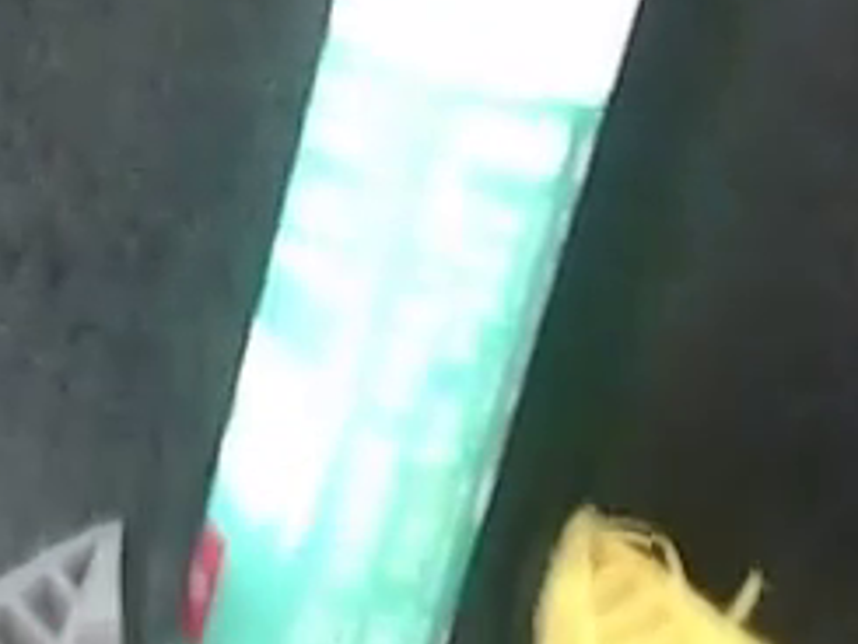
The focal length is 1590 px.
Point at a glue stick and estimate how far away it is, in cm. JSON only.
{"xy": [421, 316], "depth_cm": 12.3}
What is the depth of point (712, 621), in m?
0.110
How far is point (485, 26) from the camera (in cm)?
11.8
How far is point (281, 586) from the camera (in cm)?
12.9
